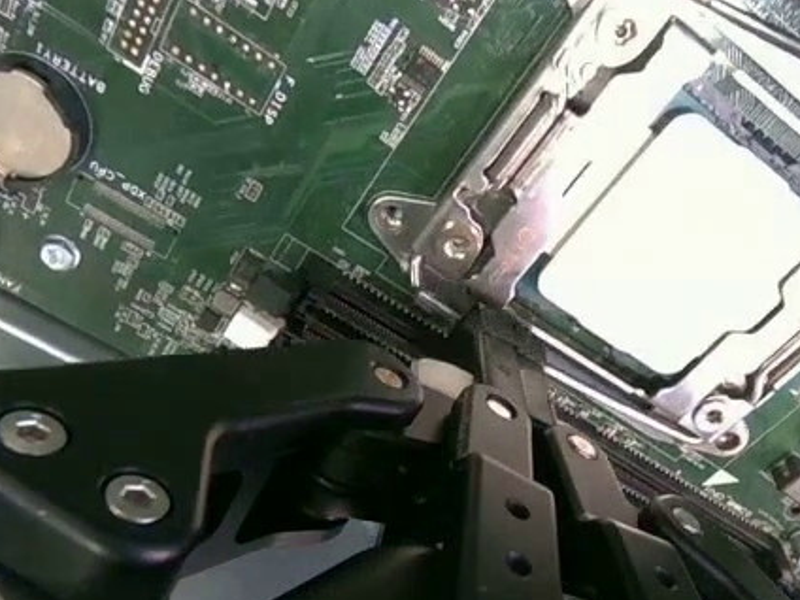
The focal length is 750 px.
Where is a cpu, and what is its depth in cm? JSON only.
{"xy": [687, 231], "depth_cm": 14.0}
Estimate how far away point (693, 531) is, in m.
0.118
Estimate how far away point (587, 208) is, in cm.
13.8
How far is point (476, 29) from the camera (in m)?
0.128
